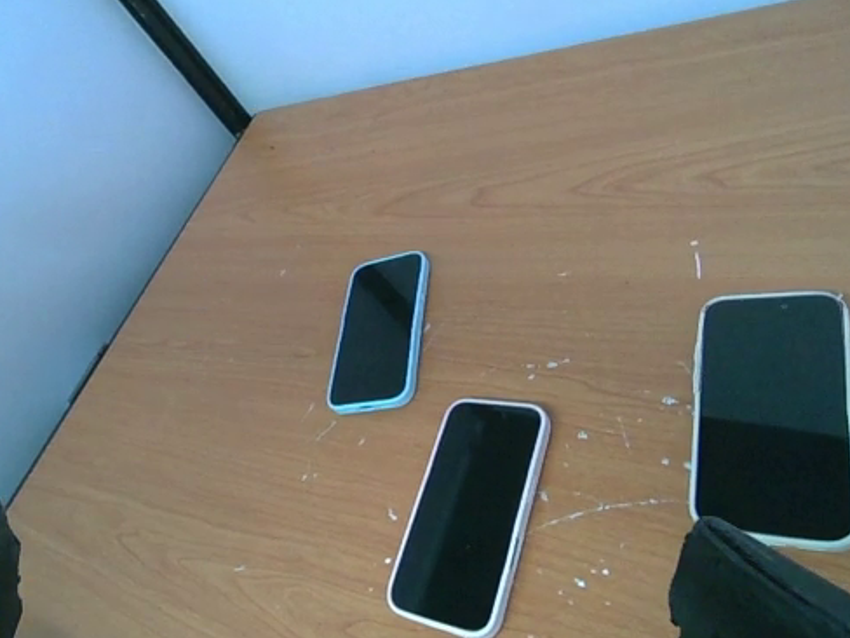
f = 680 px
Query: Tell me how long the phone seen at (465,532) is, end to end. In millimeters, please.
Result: Approx. 150 mm
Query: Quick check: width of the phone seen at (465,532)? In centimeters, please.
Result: Approx. 7.5 cm
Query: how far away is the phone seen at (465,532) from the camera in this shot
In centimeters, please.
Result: Approx. 42.5 cm
